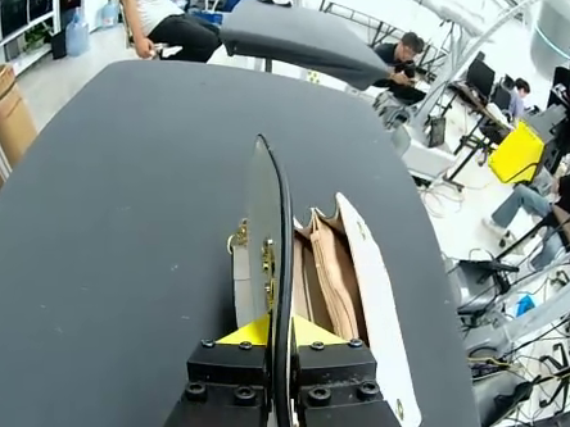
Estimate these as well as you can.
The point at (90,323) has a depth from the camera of 0.203 m.
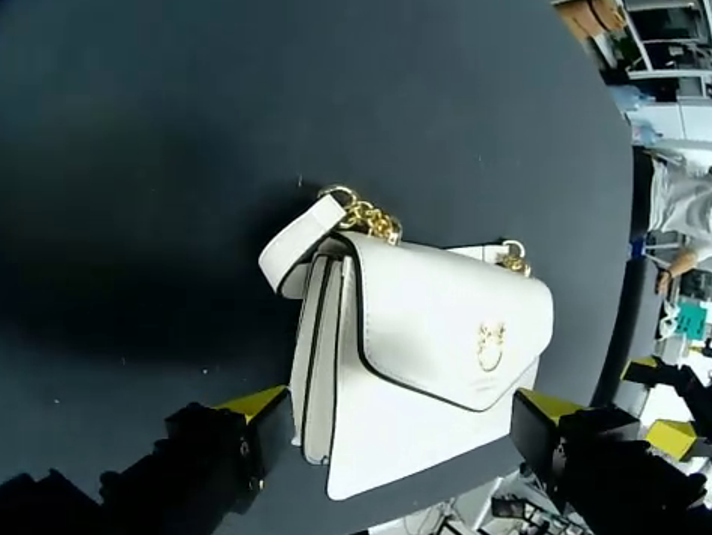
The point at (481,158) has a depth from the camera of 0.246 m.
